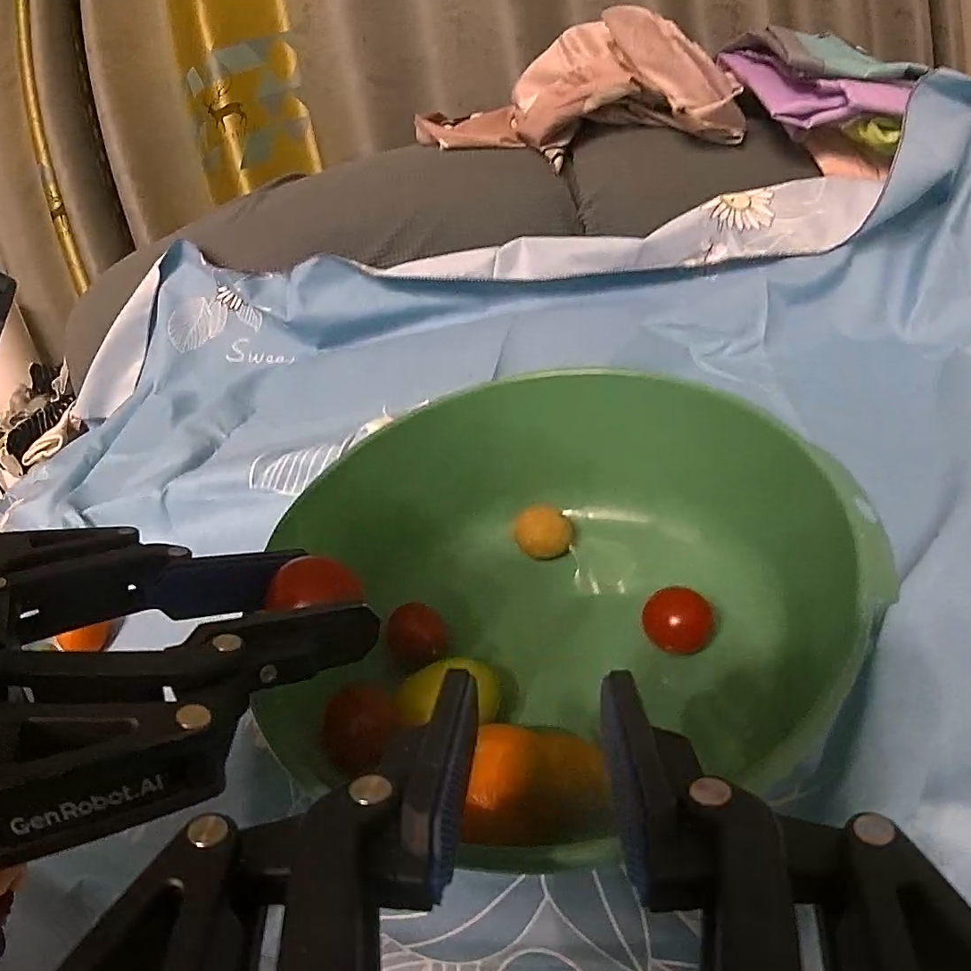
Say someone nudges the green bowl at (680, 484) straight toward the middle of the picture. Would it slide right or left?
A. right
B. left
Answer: B
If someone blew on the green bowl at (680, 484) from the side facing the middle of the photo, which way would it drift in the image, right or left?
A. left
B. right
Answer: B
